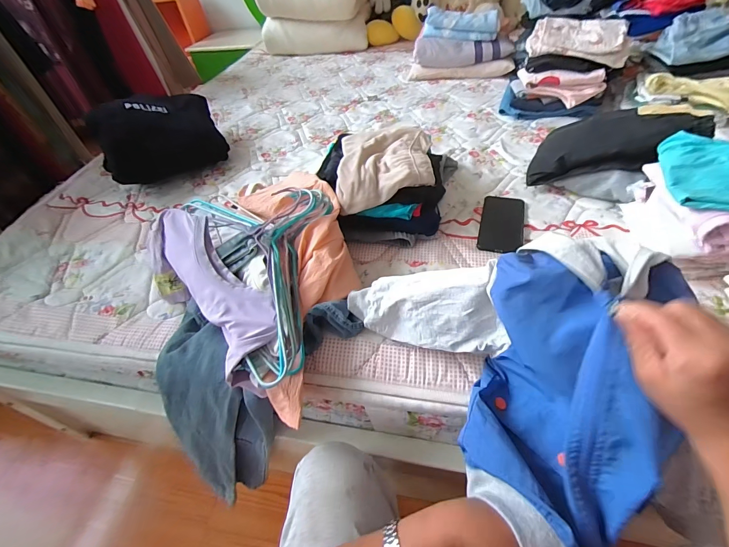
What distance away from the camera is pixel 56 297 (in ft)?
1.800

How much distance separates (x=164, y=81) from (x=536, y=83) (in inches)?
47.64

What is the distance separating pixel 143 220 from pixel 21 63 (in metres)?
0.630

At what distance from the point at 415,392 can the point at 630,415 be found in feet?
0.755

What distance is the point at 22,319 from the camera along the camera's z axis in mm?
504

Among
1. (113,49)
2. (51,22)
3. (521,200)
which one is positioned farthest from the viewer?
(113,49)

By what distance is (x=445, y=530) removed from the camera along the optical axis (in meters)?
0.325

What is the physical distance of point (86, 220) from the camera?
693 mm

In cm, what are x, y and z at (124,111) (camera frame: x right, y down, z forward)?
(-52.9, -35.8, 76.7)

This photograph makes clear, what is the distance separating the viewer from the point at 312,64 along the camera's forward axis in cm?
137.5

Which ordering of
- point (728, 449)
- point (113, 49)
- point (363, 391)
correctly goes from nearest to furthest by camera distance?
1. point (728, 449)
2. point (363, 391)
3. point (113, 49)

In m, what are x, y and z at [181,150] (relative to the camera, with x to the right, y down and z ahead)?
(-0.440, -0.295, 0.837)

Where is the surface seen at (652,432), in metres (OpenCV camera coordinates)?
(0.268, 0.148, 0.323)

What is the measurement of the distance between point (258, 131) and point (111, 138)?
1.183ft

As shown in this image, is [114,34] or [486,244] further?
[114,34]

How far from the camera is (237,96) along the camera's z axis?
3.810ft

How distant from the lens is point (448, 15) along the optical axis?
3.664 feet

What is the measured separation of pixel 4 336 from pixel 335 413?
18.92 inches

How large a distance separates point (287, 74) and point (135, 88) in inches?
20.03

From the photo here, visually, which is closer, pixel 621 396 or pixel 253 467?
pixel 621 396

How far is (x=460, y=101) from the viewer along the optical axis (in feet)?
3.487

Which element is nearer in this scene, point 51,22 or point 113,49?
point 51,22

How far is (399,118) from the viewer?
101.4 cm
